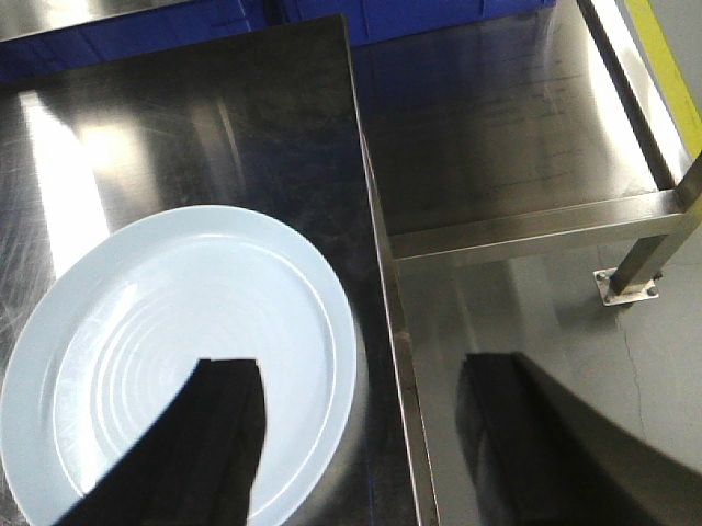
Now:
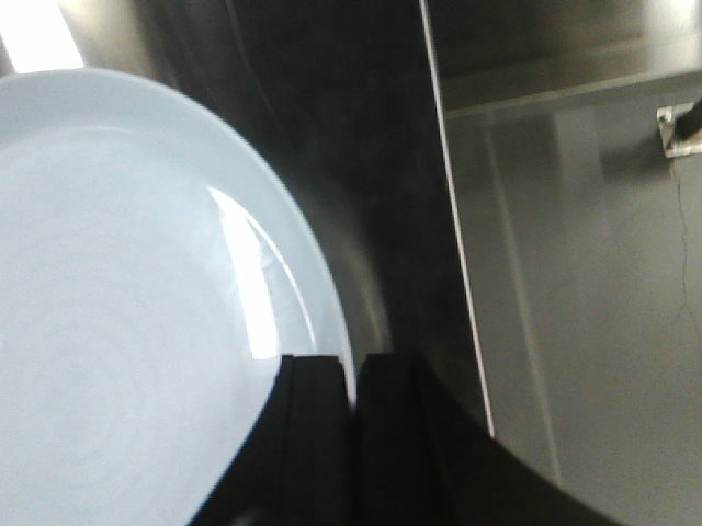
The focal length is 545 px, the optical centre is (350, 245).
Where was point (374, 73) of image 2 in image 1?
[337, 180]
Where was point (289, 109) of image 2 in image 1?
[293, 197]
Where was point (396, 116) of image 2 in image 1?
[348, 199]
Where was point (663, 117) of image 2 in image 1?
[598, 275]
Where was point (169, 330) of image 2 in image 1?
[223, 301]
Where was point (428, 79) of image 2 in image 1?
[364, 182]
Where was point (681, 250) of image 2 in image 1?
[635, 391]
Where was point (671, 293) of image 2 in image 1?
[632, 431]
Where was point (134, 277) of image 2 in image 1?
[206, 275]
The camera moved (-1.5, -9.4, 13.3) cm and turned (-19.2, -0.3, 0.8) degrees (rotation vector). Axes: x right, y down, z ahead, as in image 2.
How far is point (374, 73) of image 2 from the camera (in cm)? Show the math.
In image 1: (337, 180)
Lens distortion: small
Without the rotation = (337, 180) rotated by (19.2, 0.3, -0.8) degrees = (336, -21)
Parallax in y = -21 - 73 = -94 px
Pixels from centre = -21 - 245 = -266 px
Depth = (focal length · move down - pixels from centre · move ahead) / parallax = (545 · (-9.4) - (-266) · 13.3) / (-94) = (-5123 - (-3537.8)) / (-94) = -1585.2 / (-94) = 16.9 cm
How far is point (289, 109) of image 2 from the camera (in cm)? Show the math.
In image 1: (293, 197)
Lens distortion: small
Without the rotation = (293, 197) rotated by (19.2, 0.3, -0.8) degrees = (289, 1)
Parallax in y = 1 - 109 = -108 px
Pixels from centre = 1 - 245 = -244 px
Depth = (focal length · move down - pixels from centre · move ahead) / parallax = (545 · (-9.4) - (-244) · 13.3) / (-108) = (-5123 - (-3245.2)) / (-108) = -1877.8 / (-108) = 17.4 cm
